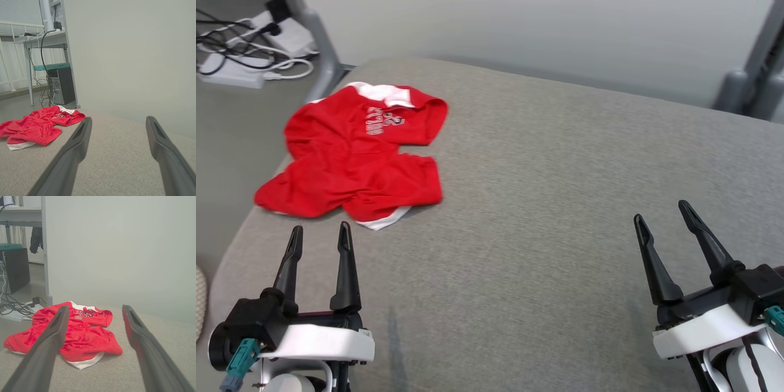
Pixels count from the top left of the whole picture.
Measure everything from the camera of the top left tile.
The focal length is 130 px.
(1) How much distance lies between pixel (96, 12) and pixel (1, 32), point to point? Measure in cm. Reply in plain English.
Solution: Roughly 155.6 centimeters.
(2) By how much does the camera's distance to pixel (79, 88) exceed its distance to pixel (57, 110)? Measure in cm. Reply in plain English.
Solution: Approximately 46.6 centimeters.
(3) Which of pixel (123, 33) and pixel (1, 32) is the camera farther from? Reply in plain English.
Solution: Pixel (1, 32), by depth.
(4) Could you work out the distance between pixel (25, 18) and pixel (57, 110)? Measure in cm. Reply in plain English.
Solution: Approximately 186.1 centimeters.
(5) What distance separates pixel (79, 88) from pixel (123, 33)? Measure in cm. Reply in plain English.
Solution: That's roughly 50.7 centimeters.
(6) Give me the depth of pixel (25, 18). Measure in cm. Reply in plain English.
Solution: Its depth is about 189.9 centimeters.
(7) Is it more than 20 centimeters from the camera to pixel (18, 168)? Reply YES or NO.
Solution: YES.
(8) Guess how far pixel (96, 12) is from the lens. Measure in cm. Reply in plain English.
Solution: Around 77.7 centimeters.
